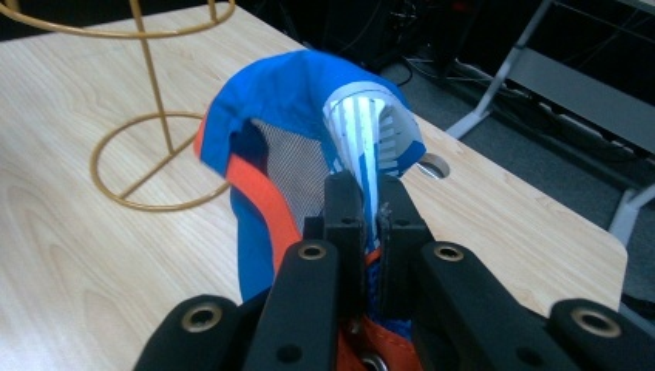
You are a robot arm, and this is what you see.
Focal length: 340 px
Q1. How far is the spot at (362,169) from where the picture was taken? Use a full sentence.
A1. The distance from the camera to the spot at (362,169) is 9.9 centimeters.

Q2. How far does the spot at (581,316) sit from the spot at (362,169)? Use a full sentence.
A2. The distance from the spot at (362,169) to the spot at (581,316) is 6.0 centimeters.

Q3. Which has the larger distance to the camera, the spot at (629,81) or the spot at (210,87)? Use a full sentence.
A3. From the camera's viewpoint, the farther of the spot at (629,81) and the spot at (210,87) is the spot at (629,81).

